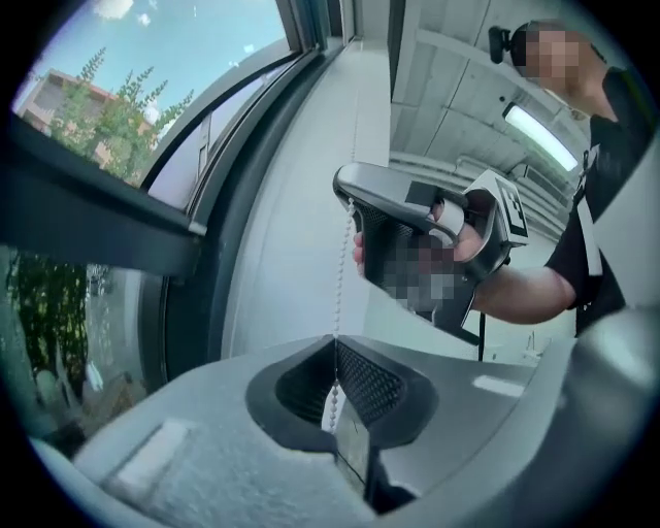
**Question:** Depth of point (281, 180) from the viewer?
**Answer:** From the lens, point (281, 180) is about 26.5 centimeters away.

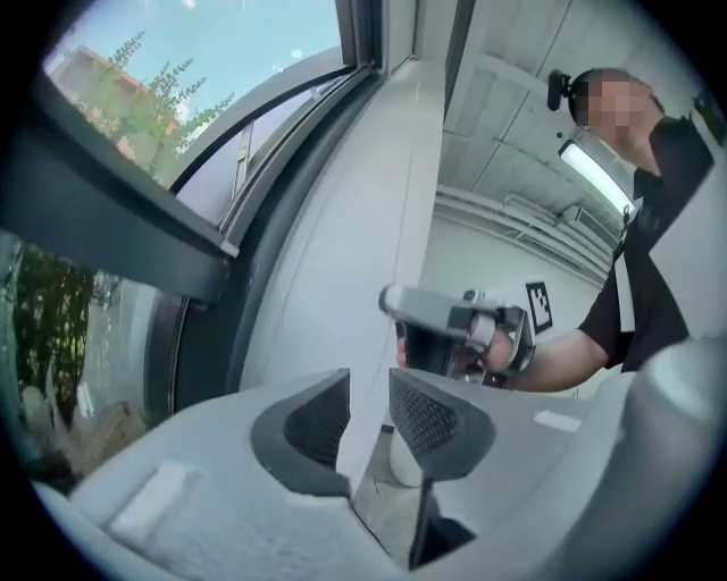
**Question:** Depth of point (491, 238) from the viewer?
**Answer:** From the lens, point (491, 238) is about 181.9 centimeters away.

